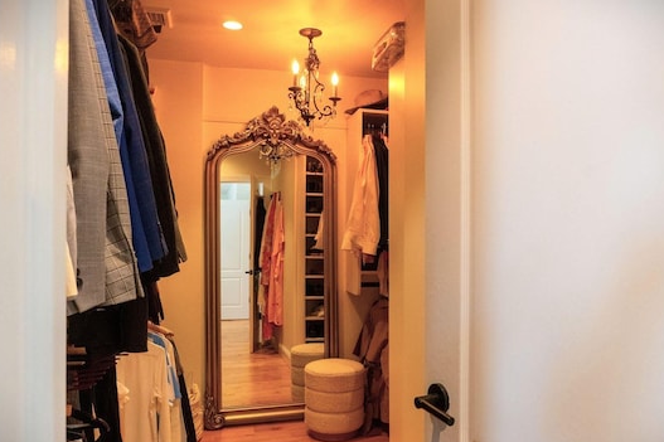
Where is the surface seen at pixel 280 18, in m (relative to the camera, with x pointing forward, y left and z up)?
(2.63, 0.28, 1.13)

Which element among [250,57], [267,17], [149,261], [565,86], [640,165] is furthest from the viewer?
[250,57]

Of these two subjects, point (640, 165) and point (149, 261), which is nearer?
point (640, 165)

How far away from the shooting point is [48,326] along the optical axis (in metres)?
0.66

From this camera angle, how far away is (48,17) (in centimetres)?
69

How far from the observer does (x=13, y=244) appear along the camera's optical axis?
0.64 m

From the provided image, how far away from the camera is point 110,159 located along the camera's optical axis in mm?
963

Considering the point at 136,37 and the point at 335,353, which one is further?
the point at 335,353

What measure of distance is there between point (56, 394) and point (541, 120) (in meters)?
0.83

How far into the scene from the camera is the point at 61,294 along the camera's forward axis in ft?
2.28

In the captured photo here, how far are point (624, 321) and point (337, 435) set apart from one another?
2709mm

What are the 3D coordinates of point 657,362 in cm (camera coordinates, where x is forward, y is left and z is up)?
(52, -39, -17)

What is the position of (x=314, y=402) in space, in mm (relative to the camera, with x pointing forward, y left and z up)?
(3012, 114, -1203)

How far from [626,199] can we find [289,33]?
260 centimetres

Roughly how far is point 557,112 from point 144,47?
6.44 ft

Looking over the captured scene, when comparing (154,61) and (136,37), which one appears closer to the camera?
(136,37)

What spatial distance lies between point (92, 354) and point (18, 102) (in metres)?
0.71

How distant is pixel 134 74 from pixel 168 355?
139 centimetres

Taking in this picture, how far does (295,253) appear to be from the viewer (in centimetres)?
354

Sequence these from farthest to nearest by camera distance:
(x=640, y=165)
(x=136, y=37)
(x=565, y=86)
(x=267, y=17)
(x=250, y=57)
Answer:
1. (x=250, y=57)
2. (x=267, y=17)
3. (x=136, y=37)
4. (x=565, y=86)
5. (x=640, y=165)

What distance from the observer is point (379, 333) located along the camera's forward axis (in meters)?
3.22

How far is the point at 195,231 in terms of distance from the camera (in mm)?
3311

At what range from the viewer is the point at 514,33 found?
0.75 meters
